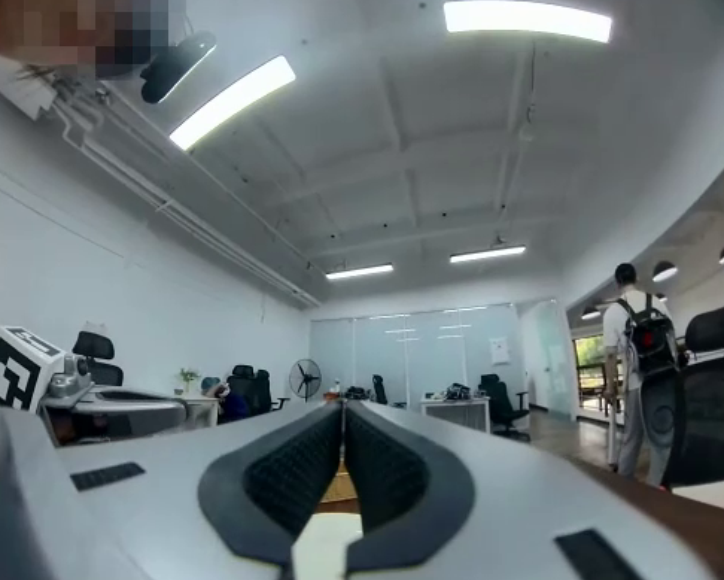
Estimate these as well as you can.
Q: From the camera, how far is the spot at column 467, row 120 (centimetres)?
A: 220.0 cm.
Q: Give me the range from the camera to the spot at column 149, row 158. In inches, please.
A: 71.4 in.
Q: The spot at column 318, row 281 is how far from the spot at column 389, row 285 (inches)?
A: 70.0 in.
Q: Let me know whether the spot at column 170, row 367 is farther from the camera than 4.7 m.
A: Nope.
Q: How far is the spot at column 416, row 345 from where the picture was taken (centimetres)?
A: 426.0 cm.
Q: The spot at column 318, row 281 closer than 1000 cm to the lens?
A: Yep.
